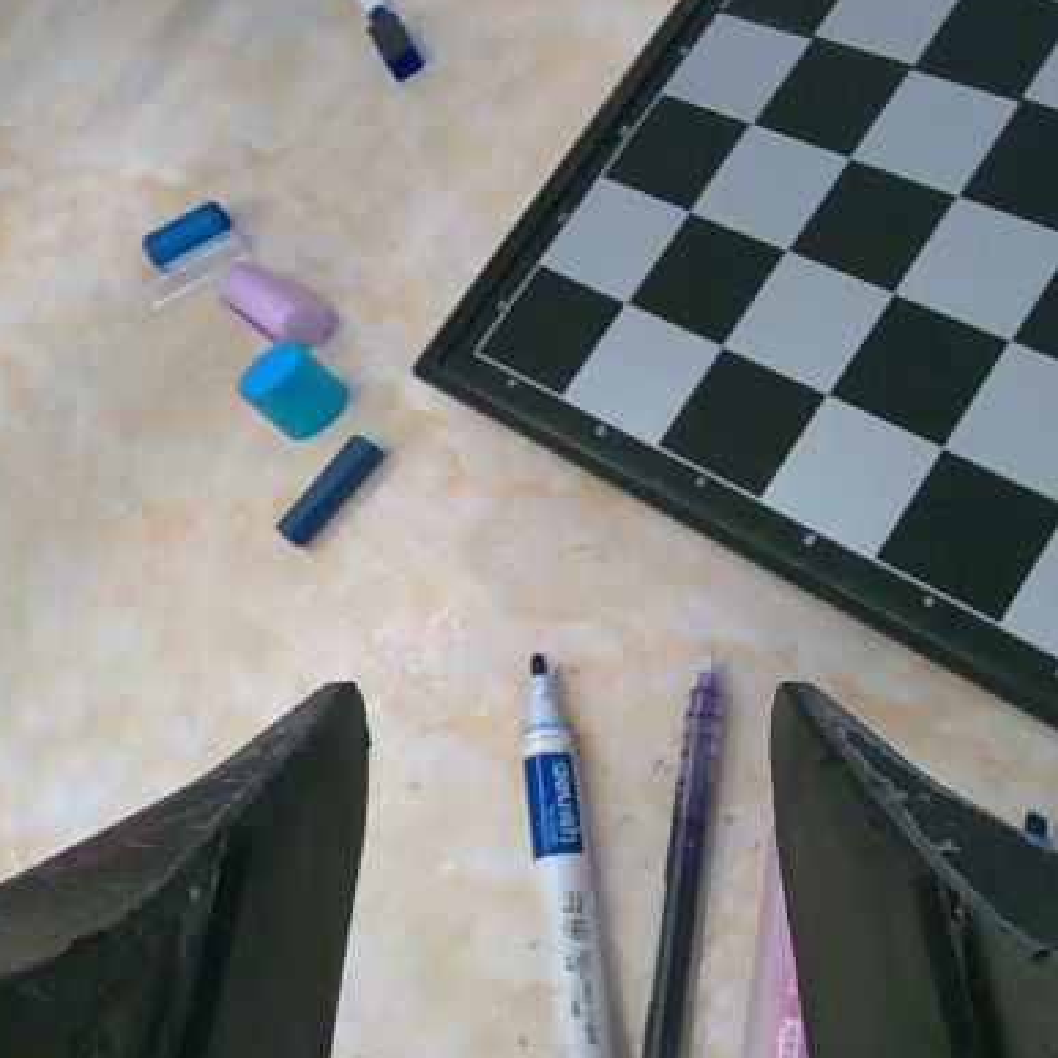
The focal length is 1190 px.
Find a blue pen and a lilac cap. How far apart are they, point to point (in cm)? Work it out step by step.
Blue pen: pixel (548, 766), depth ≈ 32.2 cm
Lilac cap: pixel (266, 296), depth ≈ 40.7 cm
Gap across the image ≈ 17.8 cm
Depth gap = 40.7 − 32.2 = 8.5 cm
Distance = √(gap across the image² + depth gap²) = √(17.8² + 8.5²) = 19.7 cm
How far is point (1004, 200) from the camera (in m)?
0.33
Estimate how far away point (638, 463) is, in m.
0.34
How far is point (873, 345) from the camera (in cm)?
33.0
